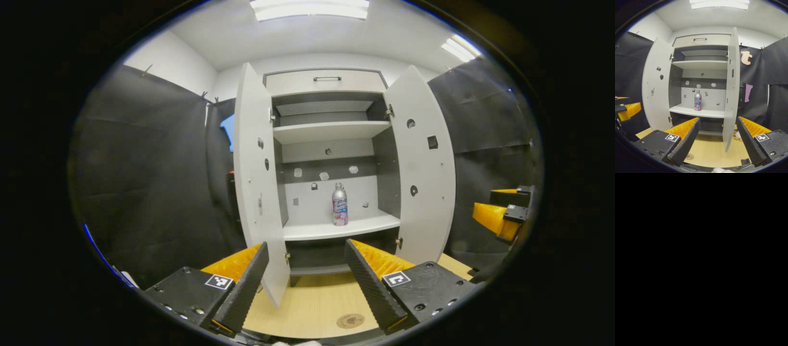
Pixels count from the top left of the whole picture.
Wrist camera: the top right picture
[INFO] viewer distance to the silver bottle at pixel (698,100): 63.9 cm.
[INFO] depth reading for pixel (732,94): 30.7 cm.
[INFO] range pixel (741,37) to the silver bottle at pixel (698,100): 143.5 cm.
